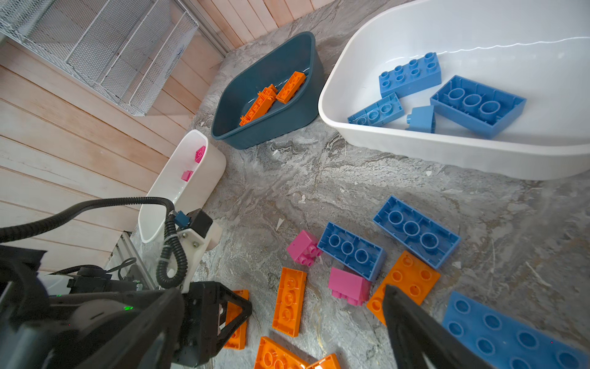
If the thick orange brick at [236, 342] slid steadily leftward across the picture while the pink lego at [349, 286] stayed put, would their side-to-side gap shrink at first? no
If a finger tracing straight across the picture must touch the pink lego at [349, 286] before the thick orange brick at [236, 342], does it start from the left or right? right
